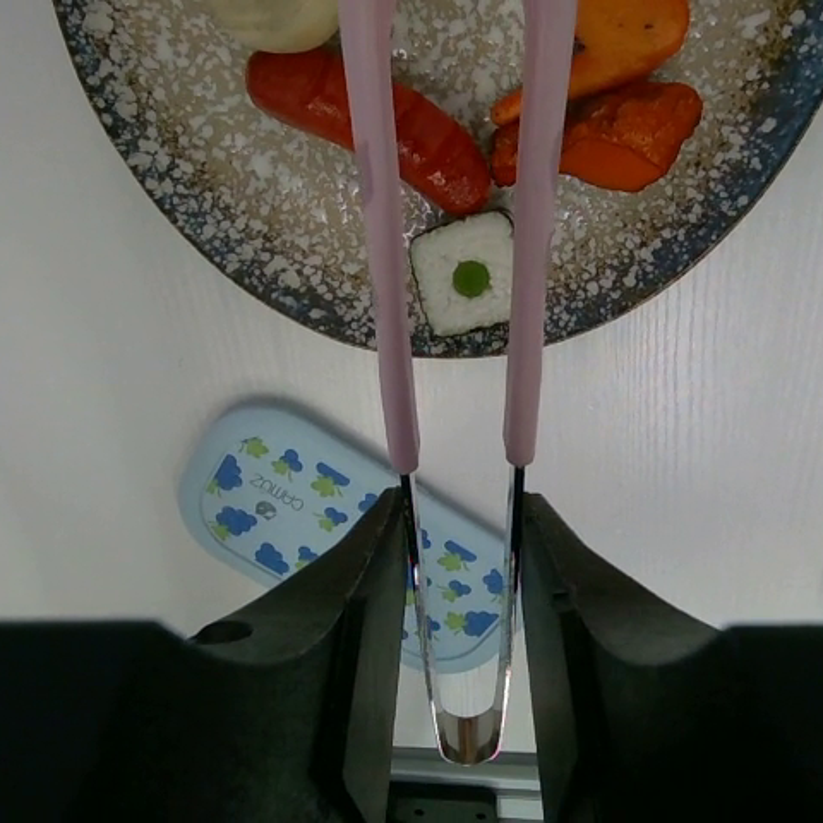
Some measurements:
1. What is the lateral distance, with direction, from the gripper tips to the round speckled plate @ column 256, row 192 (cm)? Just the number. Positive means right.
-8.7
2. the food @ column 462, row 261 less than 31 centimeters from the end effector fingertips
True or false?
True.
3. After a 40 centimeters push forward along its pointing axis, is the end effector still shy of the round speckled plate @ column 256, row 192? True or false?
False.
